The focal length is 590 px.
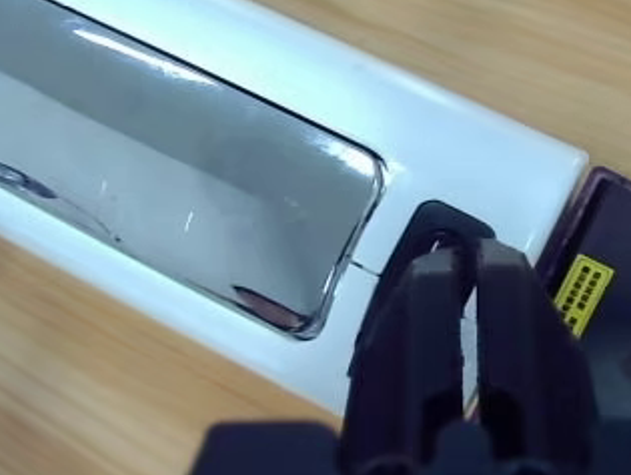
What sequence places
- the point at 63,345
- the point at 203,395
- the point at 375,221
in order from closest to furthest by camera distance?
the point at 375,221, the point at 203,395, the point at 63,345

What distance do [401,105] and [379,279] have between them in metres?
0.046

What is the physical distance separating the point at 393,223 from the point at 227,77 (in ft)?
0.184

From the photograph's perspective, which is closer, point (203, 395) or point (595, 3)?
point (595, 3)

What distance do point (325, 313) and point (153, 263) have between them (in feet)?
0.157

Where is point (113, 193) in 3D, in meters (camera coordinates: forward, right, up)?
(0.165, -0.049, 0.010)

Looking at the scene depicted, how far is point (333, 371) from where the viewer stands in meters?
0.147

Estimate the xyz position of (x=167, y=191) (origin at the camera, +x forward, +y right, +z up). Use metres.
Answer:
(0.158, -0.035, 0.011)

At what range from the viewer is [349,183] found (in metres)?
0.141

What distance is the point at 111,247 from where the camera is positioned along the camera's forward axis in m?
0.170

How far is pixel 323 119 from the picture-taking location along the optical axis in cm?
14.9

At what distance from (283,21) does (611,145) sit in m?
0.224

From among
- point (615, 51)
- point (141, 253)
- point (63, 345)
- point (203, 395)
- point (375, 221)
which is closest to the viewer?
point (375, 221)

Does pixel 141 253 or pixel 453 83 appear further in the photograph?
pixel 453 83

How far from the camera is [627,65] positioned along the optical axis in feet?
1.038

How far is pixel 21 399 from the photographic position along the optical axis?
0.464 meters

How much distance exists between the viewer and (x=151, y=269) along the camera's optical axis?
166 millimetres

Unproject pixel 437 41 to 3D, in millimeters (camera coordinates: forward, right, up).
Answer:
(359, 72, 118)

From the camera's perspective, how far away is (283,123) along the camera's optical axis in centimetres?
15.0

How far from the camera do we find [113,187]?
0.165 m

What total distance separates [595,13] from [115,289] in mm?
294

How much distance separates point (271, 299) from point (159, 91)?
5.8cm

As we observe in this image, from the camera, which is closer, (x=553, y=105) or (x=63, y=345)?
(x=553, y=105)
